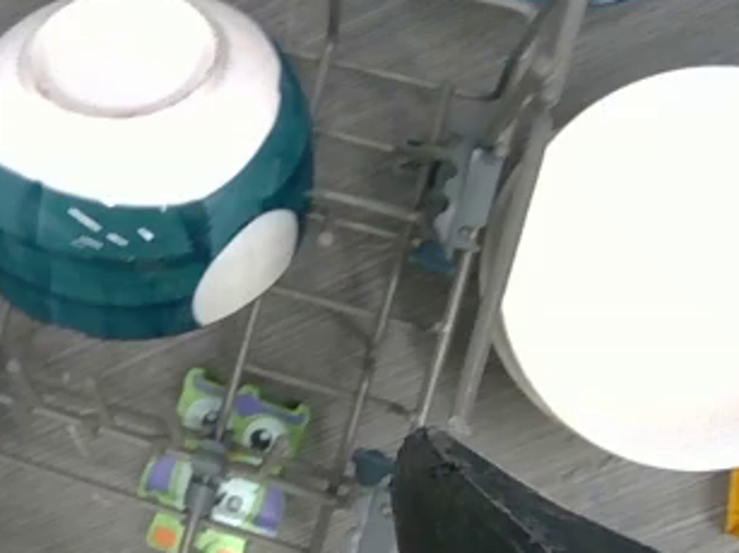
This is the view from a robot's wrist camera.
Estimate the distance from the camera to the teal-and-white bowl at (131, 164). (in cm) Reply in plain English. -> Somewhere near 27.0 cm.
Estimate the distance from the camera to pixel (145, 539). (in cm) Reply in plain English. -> Somewhere near 39.5 cm.
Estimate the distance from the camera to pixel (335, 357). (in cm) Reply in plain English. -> Somewhere near 40.6 cm.
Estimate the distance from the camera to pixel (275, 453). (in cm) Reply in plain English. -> Somewhere near 38.2 cm.
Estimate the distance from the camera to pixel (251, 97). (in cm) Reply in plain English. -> Somewhere near 28.3 cm.
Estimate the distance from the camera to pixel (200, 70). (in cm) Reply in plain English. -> Somewhere near 27.8 cm.
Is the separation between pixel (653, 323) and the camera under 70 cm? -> Yes
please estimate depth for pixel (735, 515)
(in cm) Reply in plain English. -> About 39.9 cm from the camera.
